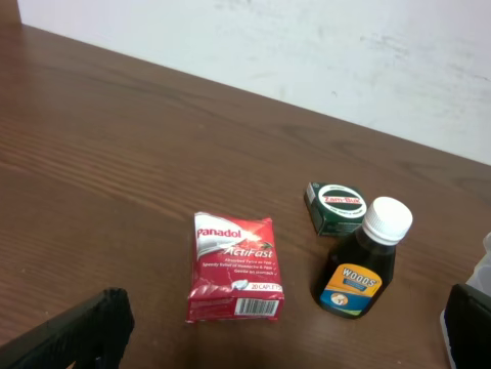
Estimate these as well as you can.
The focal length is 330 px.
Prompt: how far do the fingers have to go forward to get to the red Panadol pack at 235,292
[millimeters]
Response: 109mm

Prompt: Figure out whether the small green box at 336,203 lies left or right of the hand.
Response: right

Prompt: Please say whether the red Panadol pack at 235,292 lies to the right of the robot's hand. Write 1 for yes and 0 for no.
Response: 0

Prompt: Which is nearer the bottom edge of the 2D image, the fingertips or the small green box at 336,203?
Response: the fingertips

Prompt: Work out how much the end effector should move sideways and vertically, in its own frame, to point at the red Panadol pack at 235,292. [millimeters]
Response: 32mm to the left and 102mm down

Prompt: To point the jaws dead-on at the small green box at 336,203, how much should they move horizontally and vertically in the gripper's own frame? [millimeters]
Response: 60mm to the right and 104mm down

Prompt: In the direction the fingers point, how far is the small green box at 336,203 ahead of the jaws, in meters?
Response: 0.24m

